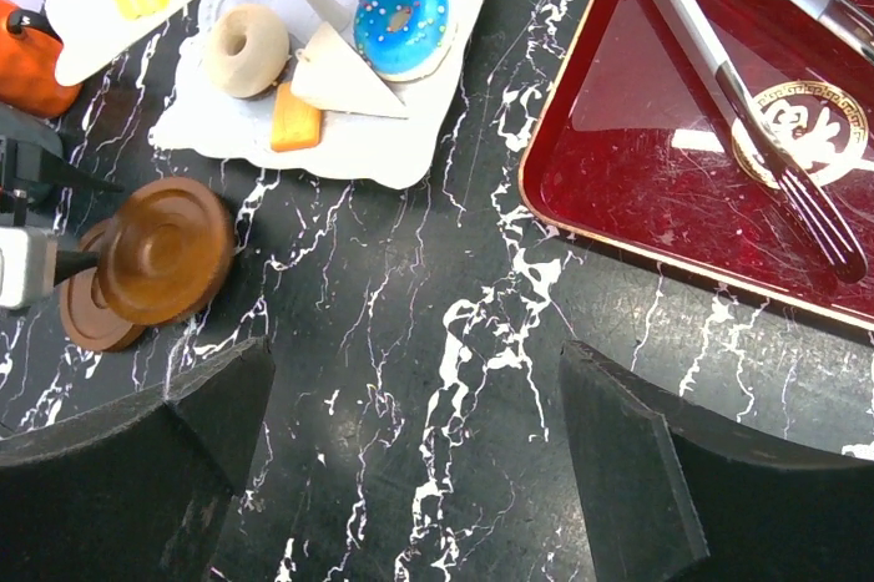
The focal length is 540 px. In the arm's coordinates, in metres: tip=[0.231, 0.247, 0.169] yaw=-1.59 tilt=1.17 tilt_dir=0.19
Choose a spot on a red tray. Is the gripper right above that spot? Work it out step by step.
Red tray: at (635, 167)
Spot straight below the gripper: (549, 385)
Gap right in the image ≈ 0.054 m
Gap up in the image ≈ 0.111 m
Image right, in the arm's axes = (cos(yaw), sin(yaw)) = (cos(-1.59), sin(-1.59)) = (-0.019, -1.000)
Image up, in the arm's axes = (-sin(yaw), cos(yaw)) = (1.000, -0.019)
Move = gap right × image right + gap up × image up = 0.054 × (-0.019, -1.000) + 0.111 × (1.000, -0.019) = (0.110, -0.056) m
Goal = tip + move = (0.231, 0.247) + (0.110, -0.056) = (0.341, 0.191) m
Length of the move = √(0.110² + (-0.056)²) = 0.123 m
Lined up (within 0.02 m)? 0.123 ≥ 0.02, so no
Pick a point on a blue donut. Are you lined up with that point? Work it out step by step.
Blue donut: at (410, 11)
Spot straight below the gripper: (549, 385)
Gap right in the image ≈ -0.059 m
Gap up in the image ≈ 0.223 m
Image right, in the arm's axes = (cos(yaw), sin(yaw)) = (cos(-1.59), sin(-1.59)) = (-0.019, -1.000)
Image up, in the arm's axes = (-sin(yaw), cos(yaw)) = (1.000, -0.019)
Move = gap right × image right + gap up × image up = -0.059 × (-0.019, -1.000) + 0.223 × (1.000, -0.019) = (0.224, 0.055) m
Goal = tip + move = (0.231, 0.247) + (0.224, 0.055) = (0.455, 0.302) m
Length of the move = √(0.224² + 0.055²) = 0.231 m
Lined up (within 0.02 m)? 0.231 ≥ 0.02, so no
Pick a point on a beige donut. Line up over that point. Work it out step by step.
Beige donut: at (246, 52)
Spot straight below the gripper: (549, 385)
Gap right in the image ≈ -0.190 m
Gap up in the image ≈ 0.237 m
Image right, in the arm's axes = (cos(yaw), sin(yaw)) = (cos(-1.59), sin(-1.59)) = (-0.019, -1.000)
Image up, in the arm's axes = (-sin(yaw), cos(yaw)) = (1.000, -0.019)
Move = gap right × image right + gap up × image up = -0.190 × (-0.019, -1.000) + 0.237 × (1.000, -0.019) = (0.241, 0.185) m
Goal = tip + move = (0.231, 0.247) + (0.241, 0.185) = (0.472, 0.432) m
Length of the move = √(0.241² + 0.185²) = 0.304 m
Lined up already (within 0.02 m)? 0.304 ≥ 0.02, so no
